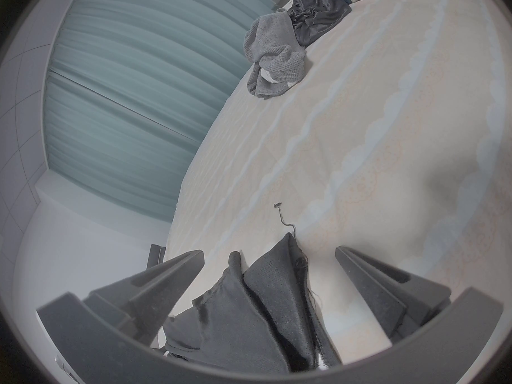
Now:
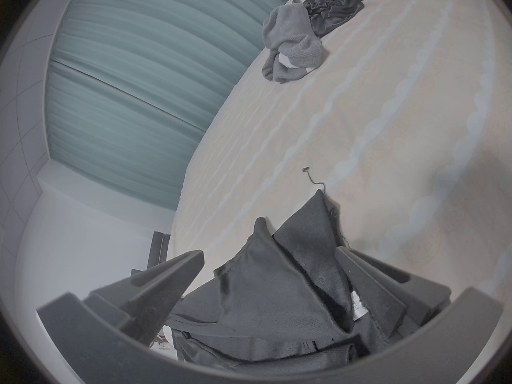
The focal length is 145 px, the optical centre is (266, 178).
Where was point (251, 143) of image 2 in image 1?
[233, 165]
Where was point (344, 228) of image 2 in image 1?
[313, 281]
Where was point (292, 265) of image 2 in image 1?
[259, 310]
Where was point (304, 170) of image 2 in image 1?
[276, 206]
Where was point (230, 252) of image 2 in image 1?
[210, 280]
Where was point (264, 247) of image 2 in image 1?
[234, 286]
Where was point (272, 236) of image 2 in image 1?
[242, 276]
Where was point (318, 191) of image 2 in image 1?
[288, 234]
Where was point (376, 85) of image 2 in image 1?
[361, 101]
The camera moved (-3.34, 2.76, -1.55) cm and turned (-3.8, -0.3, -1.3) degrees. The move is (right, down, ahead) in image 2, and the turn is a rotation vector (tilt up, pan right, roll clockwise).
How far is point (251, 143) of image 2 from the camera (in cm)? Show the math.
In image 1: (233, 165)
Lens distortion: small
Corrected for the turn = (233, 165) rotated by (3.8, 0.3, 1.3) degrees = (234, 155)
Disparity in x = 234 - 251 = -17 px
Pixels from centre = 234 - 266 = -32 px
Depth = (focal length * move right - pixels from centre * move ahead) / disparity = (145 * (-3.34) - (-32) * (-1.55)) / (-17) = (-484.3 - 49.6) / (-17) = -533.9 / (-17) = 31.4 cm
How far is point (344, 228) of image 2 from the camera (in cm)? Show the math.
In image 1: (313, 281)
Lens distortion: too large to triangulate
Estimated depth: about 10.8 cm
